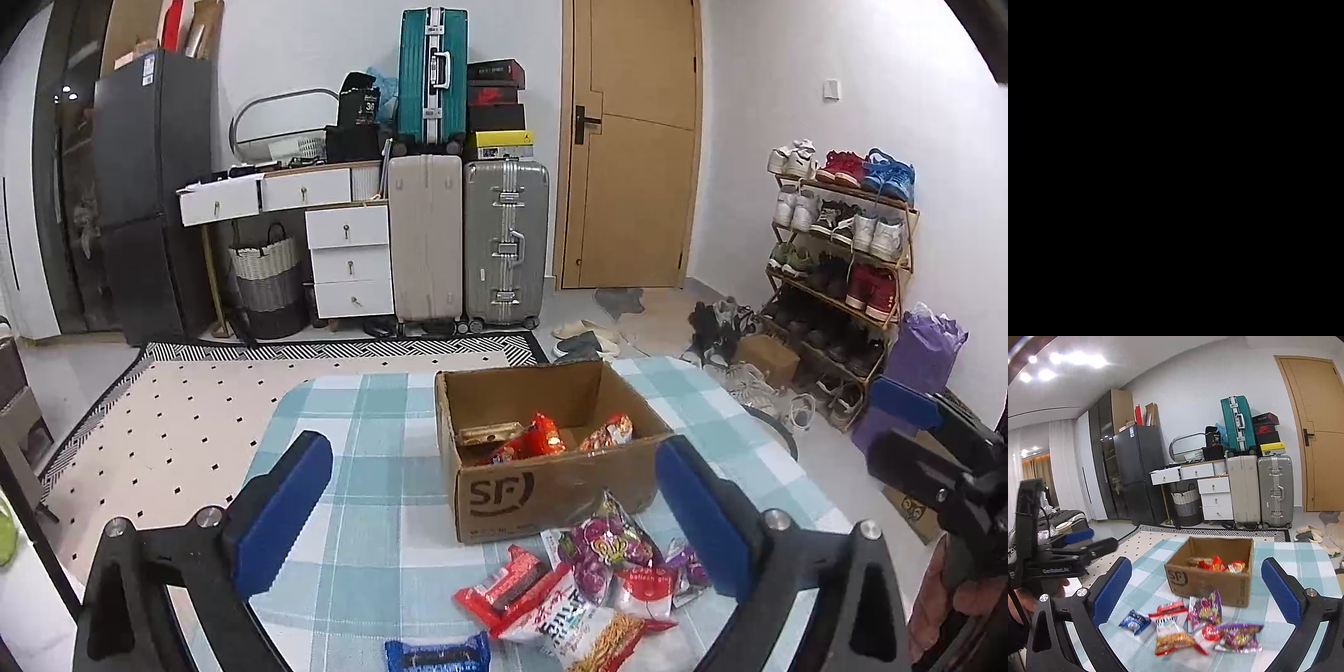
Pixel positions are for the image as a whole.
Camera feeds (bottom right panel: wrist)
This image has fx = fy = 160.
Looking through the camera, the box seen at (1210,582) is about 0.3 m away.
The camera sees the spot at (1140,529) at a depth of 2.6 m.
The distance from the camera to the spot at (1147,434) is 2.5 m.
